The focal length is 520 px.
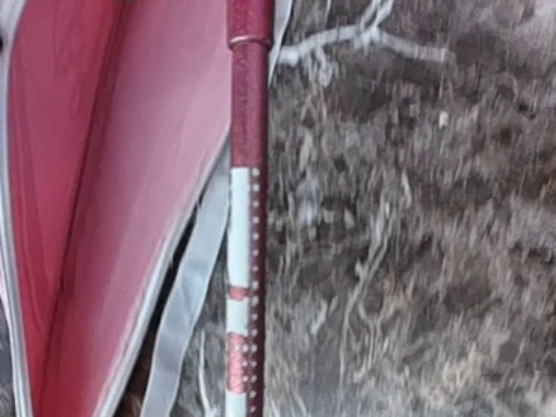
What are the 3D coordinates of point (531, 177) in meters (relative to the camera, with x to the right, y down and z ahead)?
(0.094, -0.012, 0.178)

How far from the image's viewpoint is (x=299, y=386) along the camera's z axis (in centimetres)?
23.1

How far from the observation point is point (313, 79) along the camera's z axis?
0.25 metres

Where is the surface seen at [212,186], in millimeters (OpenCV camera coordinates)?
(-36, -12, 284)

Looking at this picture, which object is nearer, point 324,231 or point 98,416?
point 324,231

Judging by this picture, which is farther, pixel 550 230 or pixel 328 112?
pixel 328 112

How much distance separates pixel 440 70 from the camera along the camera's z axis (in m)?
0.21

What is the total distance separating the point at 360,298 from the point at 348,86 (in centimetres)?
9.7

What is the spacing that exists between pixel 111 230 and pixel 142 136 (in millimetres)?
64

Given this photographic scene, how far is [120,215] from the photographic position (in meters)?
0.32

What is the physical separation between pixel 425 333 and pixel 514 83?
104 mm

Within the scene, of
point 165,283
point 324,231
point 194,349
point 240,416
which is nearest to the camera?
point 240,416

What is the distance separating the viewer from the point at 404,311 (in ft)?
0.67

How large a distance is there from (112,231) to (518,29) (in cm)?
26.3

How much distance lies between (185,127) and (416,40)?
14.7 centimetres

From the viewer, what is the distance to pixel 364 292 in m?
0.22

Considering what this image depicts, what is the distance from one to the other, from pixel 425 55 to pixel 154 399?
0.24 m

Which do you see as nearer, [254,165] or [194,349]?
[254,165]

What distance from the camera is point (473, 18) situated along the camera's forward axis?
7.85 inches

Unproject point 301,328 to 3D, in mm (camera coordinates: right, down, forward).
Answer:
(11, 55, 235)

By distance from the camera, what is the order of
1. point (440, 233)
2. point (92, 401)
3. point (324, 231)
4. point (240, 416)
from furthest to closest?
point (92, 401), point (324, 231), point (440, 233), point (240, 416)

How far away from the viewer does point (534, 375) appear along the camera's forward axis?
166 millimetres

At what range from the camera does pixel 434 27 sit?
0.21 m
